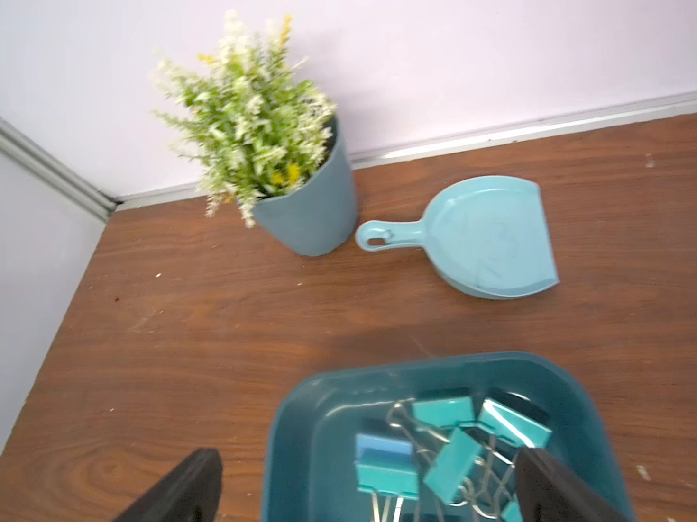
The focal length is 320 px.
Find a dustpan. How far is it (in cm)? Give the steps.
Position in the image: (490, 237)
Edge pixels: (442, 190), (464, 293)
Size in pixels = √((464 - 442)² + (293 - 190)²) = 105 px
Physical size ≈ 12.7 cm
Distance from the camera = focal length · physical size / size in pixels = 320 · 12.7 / 105 = 38.7 cm
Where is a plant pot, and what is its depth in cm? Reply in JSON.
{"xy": [308, 216], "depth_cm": 33.7}
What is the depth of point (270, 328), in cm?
39.8
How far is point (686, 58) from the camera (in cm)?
33.9
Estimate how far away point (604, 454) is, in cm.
20.9
